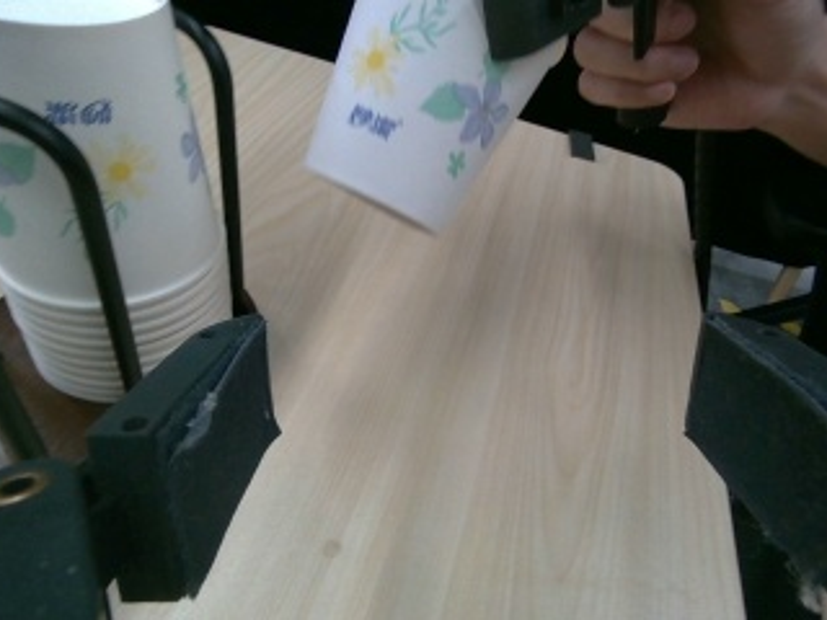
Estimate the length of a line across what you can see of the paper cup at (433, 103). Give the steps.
Real size ≈ 5.8 cm
Edge pixels: (339, 56), (500, 137)
Size in the image = √((500 − 339)² + (137 − 56)²) = 180 px
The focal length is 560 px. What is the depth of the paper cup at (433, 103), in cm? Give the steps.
Distance from the camera = focal length × real size / size in the image = 560 × 5.8 / 180 = 18.0 cm
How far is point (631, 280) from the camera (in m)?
0.352
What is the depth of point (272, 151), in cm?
37.4
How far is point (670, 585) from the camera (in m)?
0.211
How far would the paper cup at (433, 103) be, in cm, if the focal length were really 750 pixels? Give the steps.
Distance from the camera = focal length × real size / size in the image = 750 × 5.8 / 180 = 24.2 cm
